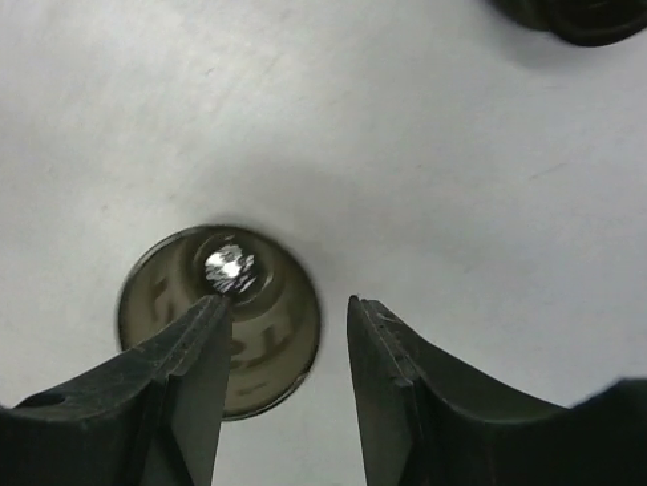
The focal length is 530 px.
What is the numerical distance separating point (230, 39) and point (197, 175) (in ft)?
0.261

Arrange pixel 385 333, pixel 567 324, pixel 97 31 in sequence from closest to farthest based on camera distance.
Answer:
pixel 385 333 < pixel 97 31 < pixel 567 324

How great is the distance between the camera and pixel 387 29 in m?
0.293

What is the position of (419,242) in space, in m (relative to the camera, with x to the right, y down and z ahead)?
(0.058, -0.001, 0.323)

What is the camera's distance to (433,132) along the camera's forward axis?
12.17 inches

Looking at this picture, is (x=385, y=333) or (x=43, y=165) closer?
(x=385, y=333)

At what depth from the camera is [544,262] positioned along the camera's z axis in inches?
13.17

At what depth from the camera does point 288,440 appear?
342mm

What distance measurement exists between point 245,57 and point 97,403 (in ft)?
0.835

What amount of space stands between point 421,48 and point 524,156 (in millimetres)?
89

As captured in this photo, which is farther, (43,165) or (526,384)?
(526,384)

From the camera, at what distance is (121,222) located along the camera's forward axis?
30.0 centimetres

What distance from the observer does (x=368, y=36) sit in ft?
0.962

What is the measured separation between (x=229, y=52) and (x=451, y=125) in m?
0.135

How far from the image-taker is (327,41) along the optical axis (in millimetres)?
291

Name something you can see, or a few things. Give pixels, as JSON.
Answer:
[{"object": "cup", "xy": [168, 284]}]

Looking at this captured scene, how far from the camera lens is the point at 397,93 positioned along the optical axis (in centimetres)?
30.2

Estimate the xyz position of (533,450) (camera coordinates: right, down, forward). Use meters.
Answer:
(0.019, 0.019, 0.050)
